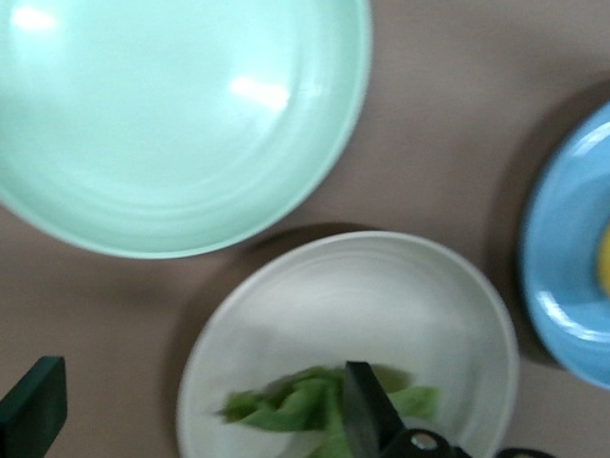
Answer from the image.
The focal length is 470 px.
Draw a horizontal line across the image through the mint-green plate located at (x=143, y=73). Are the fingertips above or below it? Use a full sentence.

The fingertips appear below the mint-green plate located at (x=143, y=73) in the image.

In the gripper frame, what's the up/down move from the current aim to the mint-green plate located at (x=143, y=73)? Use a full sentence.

The end-effector-frame vertical offset from the gripper line to the mint-green plate located at (x=143, y=73) comes out to 12.0 centimetres up.

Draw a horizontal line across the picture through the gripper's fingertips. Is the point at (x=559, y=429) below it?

Yes.

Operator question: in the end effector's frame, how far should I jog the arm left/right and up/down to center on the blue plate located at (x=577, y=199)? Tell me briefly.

Move 21.8 centimetres right and 5.4 centimetres up.

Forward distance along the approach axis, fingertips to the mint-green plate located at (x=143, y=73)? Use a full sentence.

Along where the gripper points, the separation between its tips and the mint-green plate located at (x=143, y=73) is 7.7 centimetres.

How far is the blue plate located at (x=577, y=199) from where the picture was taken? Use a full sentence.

From where the picture was taken, the blue plate located at (x=577, y=199) is about 28.5 centimetres away.

